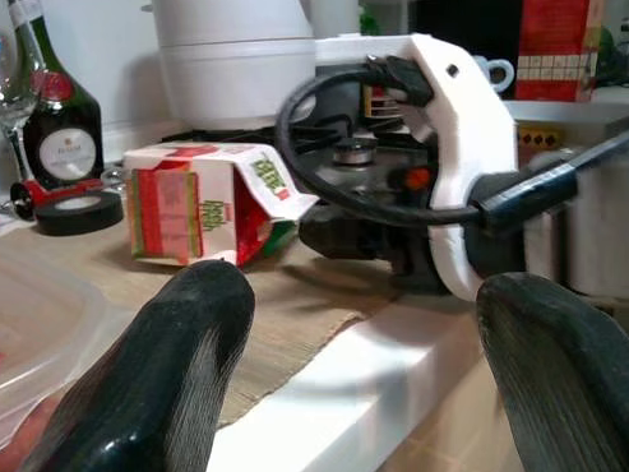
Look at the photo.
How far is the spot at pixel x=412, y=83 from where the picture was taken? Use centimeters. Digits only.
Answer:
22.1
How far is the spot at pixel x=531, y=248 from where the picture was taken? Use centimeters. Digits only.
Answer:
20.7
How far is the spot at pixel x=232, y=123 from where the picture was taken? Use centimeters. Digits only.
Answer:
59.4
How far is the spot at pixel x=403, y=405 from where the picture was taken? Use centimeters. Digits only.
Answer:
22.9
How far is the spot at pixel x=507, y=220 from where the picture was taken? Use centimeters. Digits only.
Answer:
18.6
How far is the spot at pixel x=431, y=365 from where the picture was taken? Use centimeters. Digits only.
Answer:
24.2
